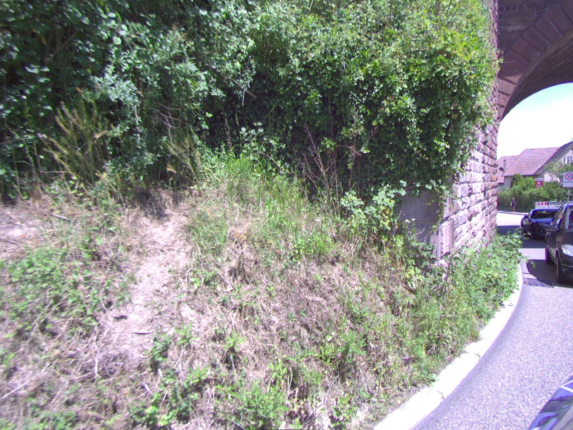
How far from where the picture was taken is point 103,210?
2.44 m

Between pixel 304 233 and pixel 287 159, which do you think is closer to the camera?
pixel 304 233

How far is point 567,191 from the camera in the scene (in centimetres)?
3850

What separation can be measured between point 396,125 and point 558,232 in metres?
6.29

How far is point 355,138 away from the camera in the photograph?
405 cm

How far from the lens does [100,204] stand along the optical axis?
266 cm

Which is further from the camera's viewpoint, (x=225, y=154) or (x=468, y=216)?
(x=468, y=216)

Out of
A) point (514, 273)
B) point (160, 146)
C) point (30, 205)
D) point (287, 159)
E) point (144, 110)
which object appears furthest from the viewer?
point (514, 273)

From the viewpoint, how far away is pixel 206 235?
2729mm

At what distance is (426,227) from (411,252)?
33 cm

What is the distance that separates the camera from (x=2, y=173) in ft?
8.09

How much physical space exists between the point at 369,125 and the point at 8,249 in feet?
11.2

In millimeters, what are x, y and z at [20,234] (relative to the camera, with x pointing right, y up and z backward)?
(-1754, -121, -2346)

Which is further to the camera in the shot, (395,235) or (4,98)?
(395,235)

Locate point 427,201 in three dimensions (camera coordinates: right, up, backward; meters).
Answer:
(1.59, 0.15, -4.00)

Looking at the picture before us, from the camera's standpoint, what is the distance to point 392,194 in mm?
4066

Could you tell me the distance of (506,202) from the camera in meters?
50.2

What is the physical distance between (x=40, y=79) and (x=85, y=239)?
1.13 metres

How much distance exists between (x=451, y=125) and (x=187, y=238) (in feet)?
9.65

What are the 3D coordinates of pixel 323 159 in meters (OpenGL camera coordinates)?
(0.44, 0.63, -4.22)

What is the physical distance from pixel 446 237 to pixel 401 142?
1.16m

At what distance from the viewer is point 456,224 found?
482cm

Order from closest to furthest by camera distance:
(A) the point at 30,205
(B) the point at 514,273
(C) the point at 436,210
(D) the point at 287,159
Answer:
(A) the point at 30,205 → (C) the point at 436,210 → (D) the point at 287,159 → (B) the point at 514,273
